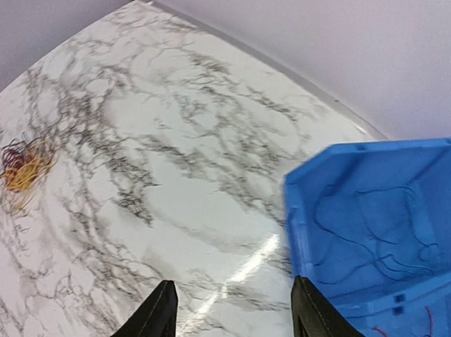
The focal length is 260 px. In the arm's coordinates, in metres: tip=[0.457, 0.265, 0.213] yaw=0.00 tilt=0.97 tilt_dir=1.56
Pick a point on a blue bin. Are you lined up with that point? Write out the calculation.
Blue bin: at (382, 219)
Where the gripper would land if lowered straight down: (231, 294)
Offset right in the picture ≈ 0.200 m
Offset up in the picture ≈ 0.077 m
Picture right, in the arm's axes = (cos(yaw), sin(yaw)) = (cos(0.00), sin(0.00)) = (1.000, 0.000)
Picture up, in the arm's axes = (-sin(yaw), cos(yaw)) = (0.000, 1.000)
Move = offset right × picture right + offset up × picture up = 0.200 × (1.000, 0.000) + 0.077 × (0.000, 1.000) = (0.200, 0.077) m
New position = tip + move = (0.457, 0.265) + (0.200, 0.077) = (0.657, 0.342) m
Distance to move = √(0.200² + 0.077²) = 0.214 m
Lined up (within 0.02 m)? 0.214 ≥ 0.02, so no
